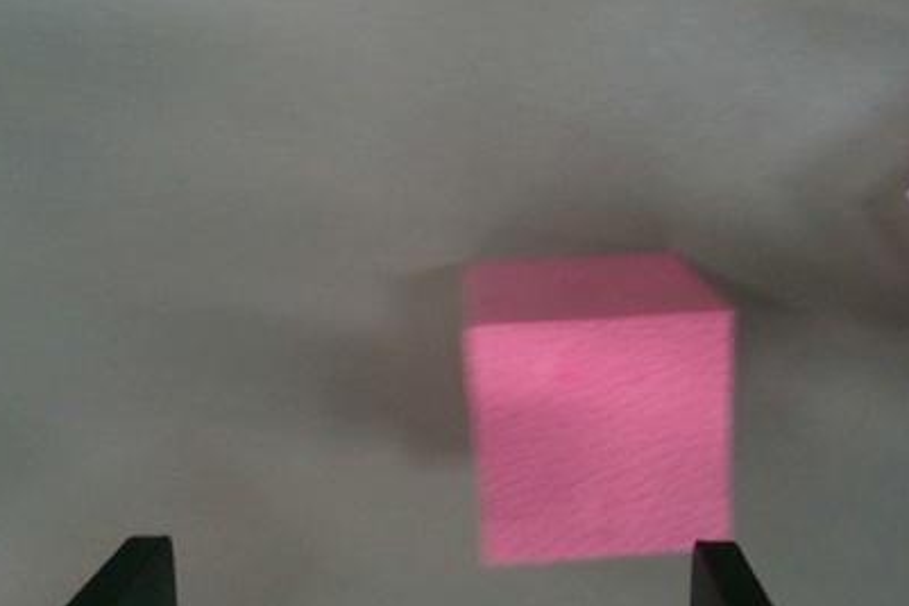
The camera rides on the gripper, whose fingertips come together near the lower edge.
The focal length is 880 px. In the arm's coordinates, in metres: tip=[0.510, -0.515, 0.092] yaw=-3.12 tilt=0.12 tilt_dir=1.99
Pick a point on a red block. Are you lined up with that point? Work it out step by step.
Red block: pixel (604, 405)
Spot straight below the gripper: (437, 403)
Error right in the picture ≈ 0.038 m
Error up in the picture ≈ 0.022 m
Picture right, in the arm's axes = (cos(yaw), sin(yaw)) = (cos(-3.12), sin(-3.12)) = (-1.000, -0.022)
Picture up, in the arm's axes = (-sin(yaw), cos(yaw)) = (0.022, -1.000)
Move = error right * picture right + error up * picture up = 0.038 * (-1.000, -0.022) + 0.022 * (0.022, -1.000) = (-0.038, -0.023) m
Target = tip + move = (0.510, -0.515) + (-0.038, -0.023) = (0.472, -0.538) m
Distance to move = sqrt((-0.038)^2 + (-0.023)^2) = 0.044 m
Lined up (within 0.02 m)? 0.044 >= 0.02, so no
